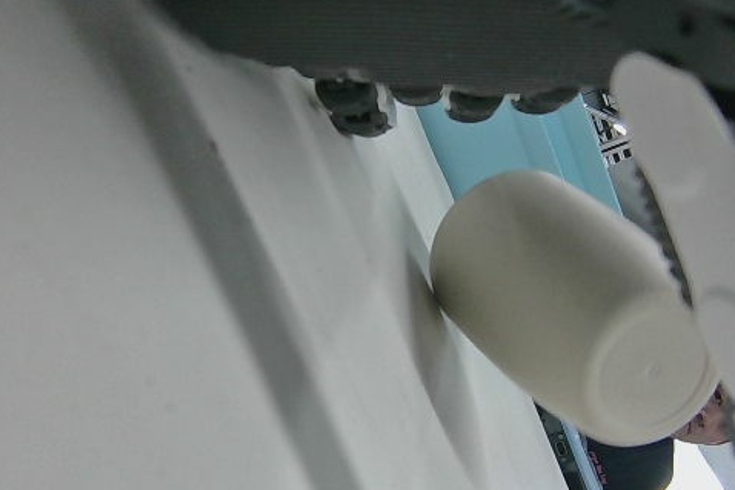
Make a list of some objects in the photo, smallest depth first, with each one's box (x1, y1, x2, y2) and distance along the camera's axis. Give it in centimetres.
1. white cup: [431, 171, 718, 445]; 23.0 cm
2. light blue box: [418, 97, 620, 212]; 55.7 cm

